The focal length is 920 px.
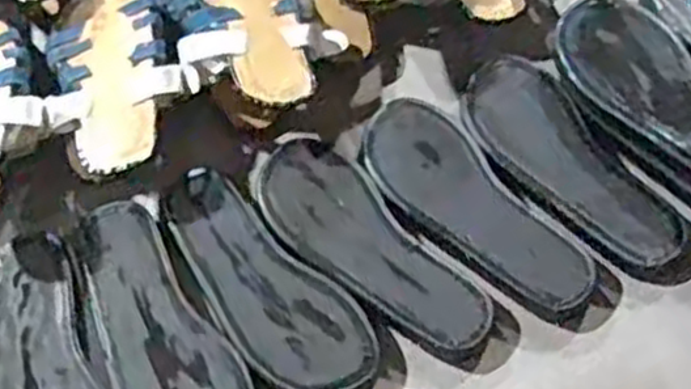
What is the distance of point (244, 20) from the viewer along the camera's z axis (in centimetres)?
79.6

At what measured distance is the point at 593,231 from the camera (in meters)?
0.732

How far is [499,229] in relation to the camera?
743mm

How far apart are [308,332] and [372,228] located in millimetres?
102

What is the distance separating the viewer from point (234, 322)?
2.328 ft

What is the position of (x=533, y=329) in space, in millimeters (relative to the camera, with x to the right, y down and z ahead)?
(144, 104, 714)

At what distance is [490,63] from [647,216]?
0.193 metres

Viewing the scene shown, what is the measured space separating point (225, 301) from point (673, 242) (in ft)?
1.156

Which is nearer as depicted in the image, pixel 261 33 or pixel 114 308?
pixel 114 308

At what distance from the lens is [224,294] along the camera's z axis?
72.1 cm

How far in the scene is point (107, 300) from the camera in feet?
2.336

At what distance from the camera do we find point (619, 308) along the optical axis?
0.720 m

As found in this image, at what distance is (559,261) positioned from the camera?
2.390 ft

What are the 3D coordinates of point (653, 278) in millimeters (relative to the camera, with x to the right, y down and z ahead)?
(239, 65, 721)

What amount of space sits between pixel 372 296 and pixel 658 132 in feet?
0.869

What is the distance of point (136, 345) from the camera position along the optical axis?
2.276ft

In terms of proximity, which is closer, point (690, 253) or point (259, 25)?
point (690, 253)

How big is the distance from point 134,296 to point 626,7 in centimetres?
48.6

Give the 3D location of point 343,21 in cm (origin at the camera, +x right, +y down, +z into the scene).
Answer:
(-0.2, -15.8, 83.6)

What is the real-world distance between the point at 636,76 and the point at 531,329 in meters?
0.232

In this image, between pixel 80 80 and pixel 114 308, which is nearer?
pixel 114 308
